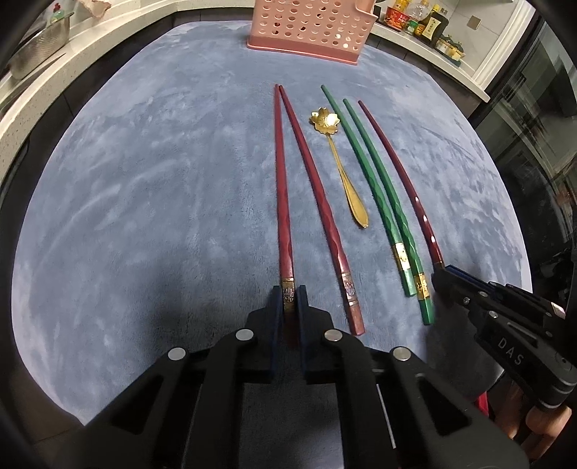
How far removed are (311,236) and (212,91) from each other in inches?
7.12

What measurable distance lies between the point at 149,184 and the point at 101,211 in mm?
45

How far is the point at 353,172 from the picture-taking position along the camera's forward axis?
172mm

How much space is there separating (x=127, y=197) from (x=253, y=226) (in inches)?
3.79

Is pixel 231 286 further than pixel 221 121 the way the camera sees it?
No

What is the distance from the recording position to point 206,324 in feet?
0.359

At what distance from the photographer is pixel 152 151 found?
14.4cm

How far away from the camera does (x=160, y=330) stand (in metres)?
0.102

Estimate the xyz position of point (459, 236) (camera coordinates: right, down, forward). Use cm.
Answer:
(17.1, 0.2, 17.4)

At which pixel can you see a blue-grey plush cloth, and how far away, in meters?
(144, 216), 0.124 meters

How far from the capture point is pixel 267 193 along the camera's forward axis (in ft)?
0.486

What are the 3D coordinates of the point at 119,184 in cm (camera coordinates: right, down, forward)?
(-12.8, -3.8, 12.8)

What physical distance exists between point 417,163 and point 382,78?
20.5 cm

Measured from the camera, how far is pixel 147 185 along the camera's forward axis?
0.133 meters

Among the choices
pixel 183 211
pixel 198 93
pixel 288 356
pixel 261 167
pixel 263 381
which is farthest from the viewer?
pixel 198 93

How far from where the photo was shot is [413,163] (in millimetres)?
198

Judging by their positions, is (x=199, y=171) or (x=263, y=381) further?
(x=199, y=171)

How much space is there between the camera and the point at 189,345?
0.103m
